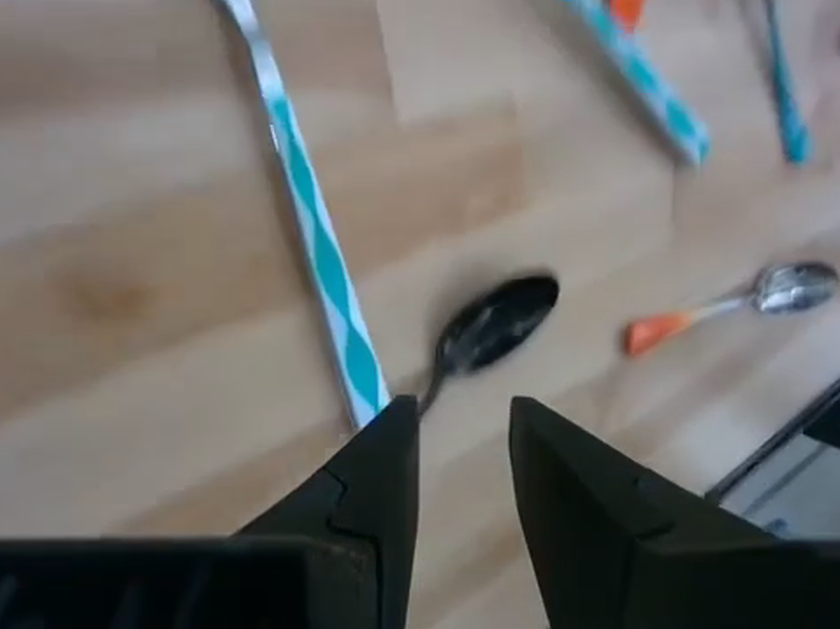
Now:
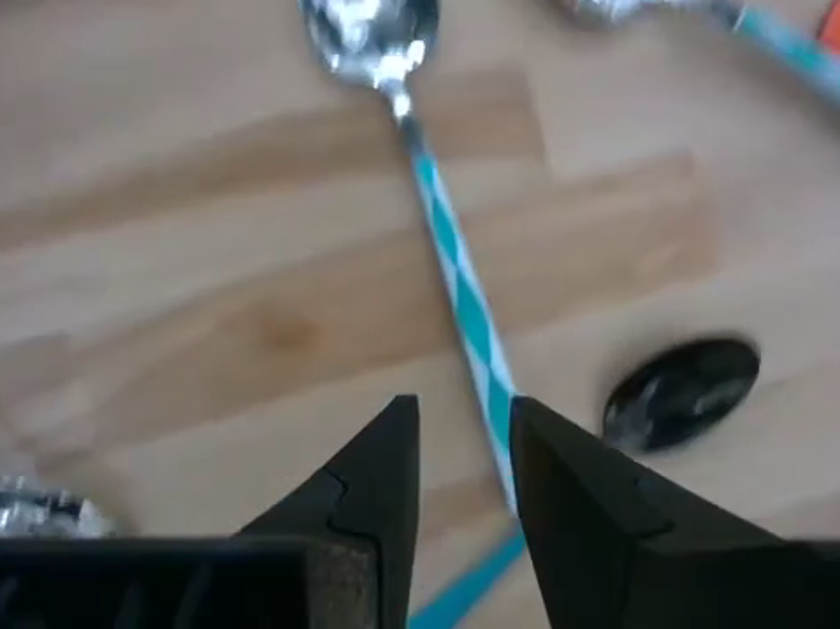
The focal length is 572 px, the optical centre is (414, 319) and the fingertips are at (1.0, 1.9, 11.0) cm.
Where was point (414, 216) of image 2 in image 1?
[257, 153]
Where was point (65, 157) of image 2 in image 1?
out of view
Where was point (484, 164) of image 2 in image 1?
[333, 97]
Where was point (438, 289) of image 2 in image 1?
[289, 238]
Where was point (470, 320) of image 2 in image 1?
[328, 272]
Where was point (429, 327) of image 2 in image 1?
[278, 280]
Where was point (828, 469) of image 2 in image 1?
[581, 363]
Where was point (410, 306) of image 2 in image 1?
[257, 257]
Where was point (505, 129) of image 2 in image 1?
[355, 61]
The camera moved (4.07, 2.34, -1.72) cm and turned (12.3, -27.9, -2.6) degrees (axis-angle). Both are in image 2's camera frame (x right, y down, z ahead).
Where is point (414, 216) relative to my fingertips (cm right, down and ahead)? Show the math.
Match in image 1: (257, 153)
Lens distortion: small
Corrected for the turn = (257, 153) rotated by (-12.3, 27.9, 2.6) degrees = (548, 283)
Disparity in x = 548 - 414 = 134 px
Pixels from centre = 548 - 414 = 134 px
Depth = (focal length * move right - pixels from centre * move ahead) / disparity = (572 * 4.07 - 134 * (-1.72)) / 134 = (2328.04 - (-230.48)) / 134 = 2558.52 / 134 = 19.1 cm
Right of the camera = (x - centre x) * depth / focal length = (414 - 414) * 19.1 / 572 = 0.0 cm
Down from the camera = (y - centre y) * depth / focal length = (216 - 319) * 19.1 / 572 = -3.4 cm
From the fingertips = (right, down, depth) - fingertips = (0.0, -3.4, 19.1) - (1.0, 1.9, 11.0) = (-1.0, -5.3, 8.1) cm
Between the fingers? no
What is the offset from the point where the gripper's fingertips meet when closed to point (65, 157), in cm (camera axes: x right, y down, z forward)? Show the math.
Match in image 1: out of view, so can't triangulate
Estimated depth ~ 17.7 cm
Right of the camera = (x - centre x) * depth / focal length = (65 - 414) * 17.7 / 572 = -10.8 cm
Down from the camera = (y - centre y) * depth / focal length = (157 - 319) * 17.7 / 572 = -5.0 cm
From the fingertips = (right, down, depth) - fingertips = (-10.8, -5.0, 17.7) - (1.0, 1.9, 11.0) = (-11.8, -6.9, 6.7) cm
Between the fingers? no
